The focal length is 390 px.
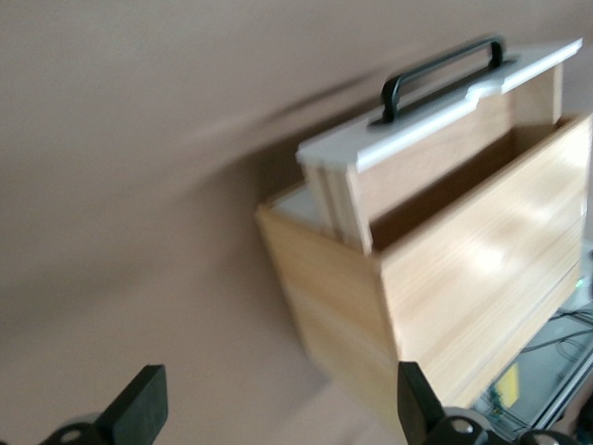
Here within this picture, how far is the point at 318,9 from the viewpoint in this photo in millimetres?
445

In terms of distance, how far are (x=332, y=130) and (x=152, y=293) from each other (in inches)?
11.34

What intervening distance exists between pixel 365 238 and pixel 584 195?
0.335m

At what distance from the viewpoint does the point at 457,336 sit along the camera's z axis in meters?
0.386

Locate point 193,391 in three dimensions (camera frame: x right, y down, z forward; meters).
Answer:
(-0.126, 0.206, 0.479)

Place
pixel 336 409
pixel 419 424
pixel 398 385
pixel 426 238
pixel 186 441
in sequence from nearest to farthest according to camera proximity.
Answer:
1. pixel 419 424
2. pixel 398 385
3. pixel 426 238
4. pixel 186 441
5. pixel 336 409

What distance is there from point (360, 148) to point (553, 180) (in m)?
0.259

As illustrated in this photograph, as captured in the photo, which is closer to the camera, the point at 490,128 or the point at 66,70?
the point at 66,70

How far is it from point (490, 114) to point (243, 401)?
48.3cm

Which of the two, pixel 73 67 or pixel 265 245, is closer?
pixel 73 67

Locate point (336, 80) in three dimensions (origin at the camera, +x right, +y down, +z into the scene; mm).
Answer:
(50, -176, 482)

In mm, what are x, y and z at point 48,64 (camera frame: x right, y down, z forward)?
(-203, -130, 325)

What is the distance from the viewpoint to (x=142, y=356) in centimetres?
43.3

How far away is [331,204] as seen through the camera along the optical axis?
13.27 inches

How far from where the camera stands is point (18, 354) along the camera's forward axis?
14.37 inches

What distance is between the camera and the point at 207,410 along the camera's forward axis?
49.8cm

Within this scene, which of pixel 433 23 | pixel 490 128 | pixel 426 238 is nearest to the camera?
pixel 426 238

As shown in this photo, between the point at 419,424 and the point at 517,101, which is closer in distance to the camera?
the point at 419,424

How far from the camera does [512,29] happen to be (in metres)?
0.652

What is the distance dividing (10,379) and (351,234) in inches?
13.40

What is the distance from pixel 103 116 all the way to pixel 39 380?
259 mm

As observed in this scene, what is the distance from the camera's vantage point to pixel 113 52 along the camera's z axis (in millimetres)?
347

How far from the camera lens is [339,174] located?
301 millimetres
